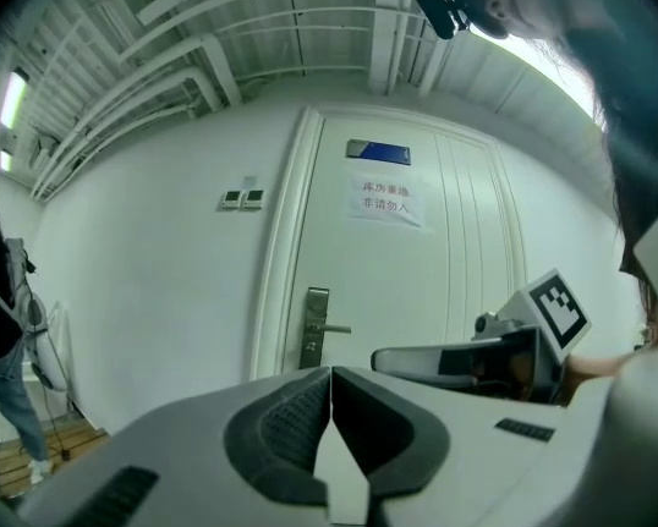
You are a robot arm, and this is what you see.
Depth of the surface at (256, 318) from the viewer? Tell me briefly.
Around 0.593 meters.
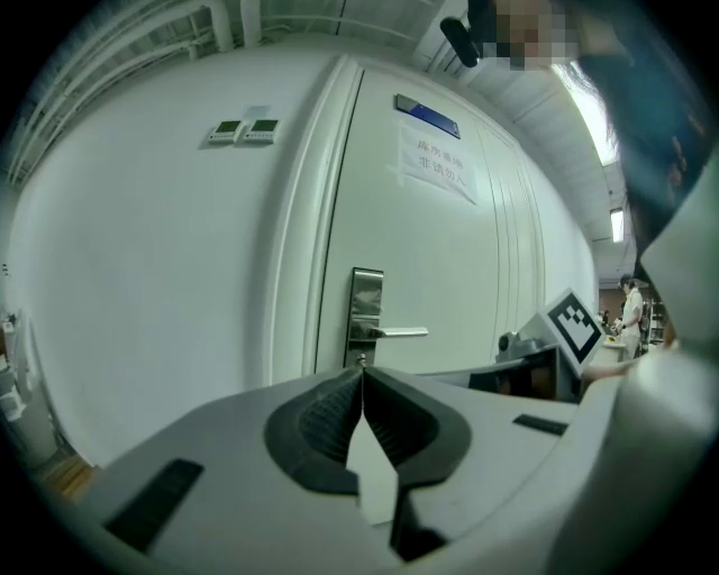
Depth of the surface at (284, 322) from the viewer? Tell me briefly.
Around 0.309 meters.
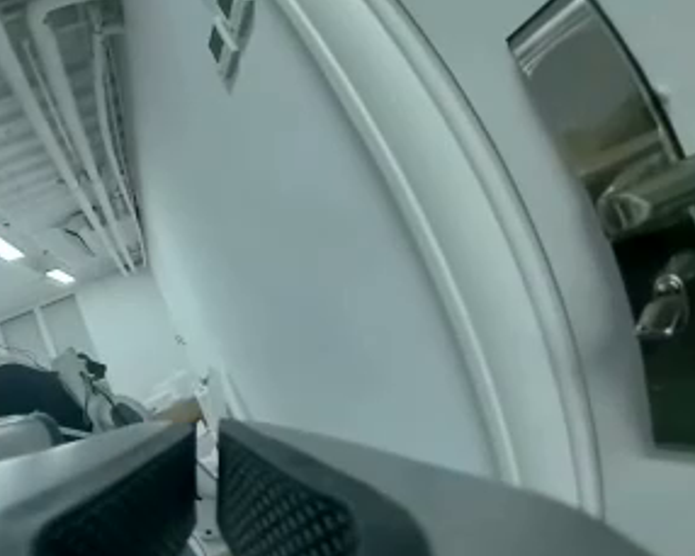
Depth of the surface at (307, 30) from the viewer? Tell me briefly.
Around 0.360 meters.
